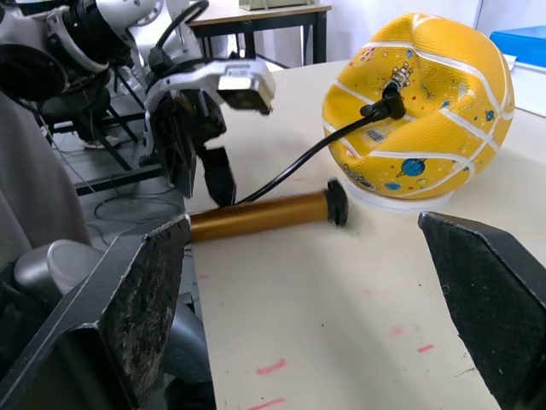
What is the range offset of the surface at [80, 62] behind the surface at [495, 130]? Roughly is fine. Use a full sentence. Behind the surface at [495, 130], at a greater camera distance, sits the surface at [80, 62], by 7 centimeters.
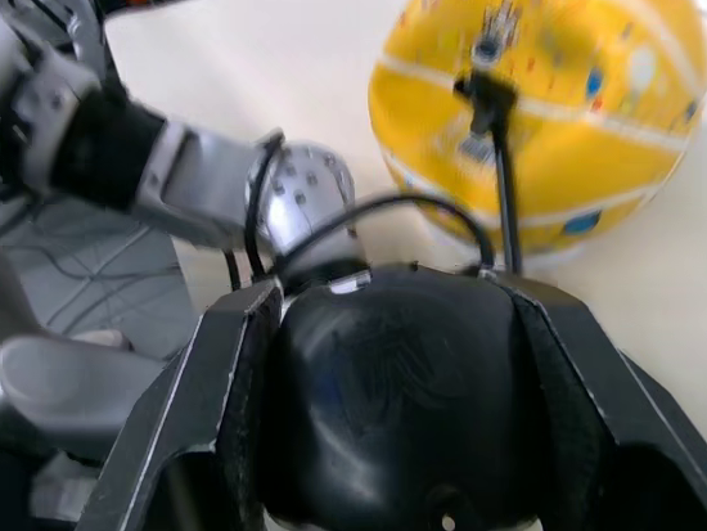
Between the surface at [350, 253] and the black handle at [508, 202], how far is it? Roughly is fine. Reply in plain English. Straight-line distance, the black handle at [508, 202] to the surface at [350, 253]: 8 centimeters.
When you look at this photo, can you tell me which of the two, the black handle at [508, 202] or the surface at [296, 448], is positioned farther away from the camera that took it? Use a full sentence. Looking at the black handle at [508, 202] and the surface at [296, 448], the one further back is the black handle at [508, 202].
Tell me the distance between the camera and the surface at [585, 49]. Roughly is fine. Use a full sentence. The surface at [585, 49] lies at roughly 24 centimeters from the camera.
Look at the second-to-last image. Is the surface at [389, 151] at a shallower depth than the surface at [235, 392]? No
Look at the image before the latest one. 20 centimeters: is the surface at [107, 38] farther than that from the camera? Yes
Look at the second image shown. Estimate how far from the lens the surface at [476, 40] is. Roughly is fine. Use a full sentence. Seen from the camera, the surface at [476, 40] lies at a depth of 28 centimeters.
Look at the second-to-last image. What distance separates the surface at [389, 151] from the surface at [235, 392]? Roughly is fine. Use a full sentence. Between the surface at [389, 151] and the surface at [235, 392], the distance is 21 centimeters.
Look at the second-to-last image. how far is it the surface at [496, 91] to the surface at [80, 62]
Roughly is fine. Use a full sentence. The real-world distance between the surface at [496, 91] and the surface at [80, 62] is approximately 37 centimeters.
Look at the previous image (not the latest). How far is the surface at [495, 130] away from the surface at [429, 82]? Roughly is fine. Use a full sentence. A string stretched from the surface at [495, 130] to the surface at [429, 82] would measure 7 centimeters.
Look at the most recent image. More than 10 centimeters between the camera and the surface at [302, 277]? Yes
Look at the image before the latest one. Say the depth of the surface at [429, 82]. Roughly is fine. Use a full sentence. The surface at [429, 82] appears at a camera distance of 29 centimeters.
